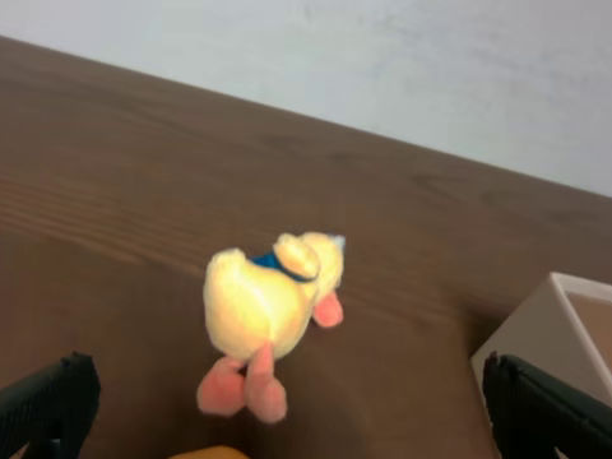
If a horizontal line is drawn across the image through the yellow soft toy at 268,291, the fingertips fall below it.
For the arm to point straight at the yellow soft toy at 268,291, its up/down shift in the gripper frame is 3 inches down.
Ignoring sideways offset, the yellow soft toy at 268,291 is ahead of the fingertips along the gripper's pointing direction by 5 inches.
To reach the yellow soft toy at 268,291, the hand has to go left.
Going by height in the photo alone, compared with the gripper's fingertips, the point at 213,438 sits lower.
